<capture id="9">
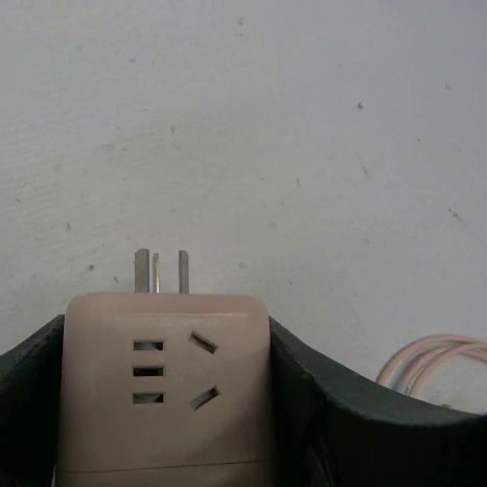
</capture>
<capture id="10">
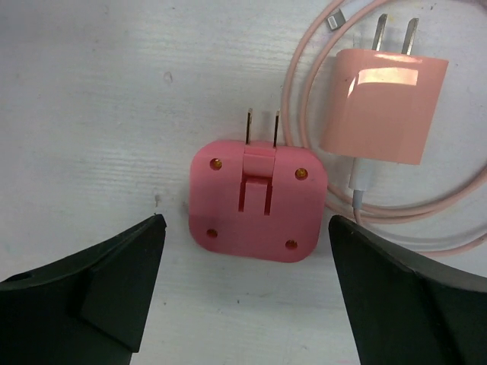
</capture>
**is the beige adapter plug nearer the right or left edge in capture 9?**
left

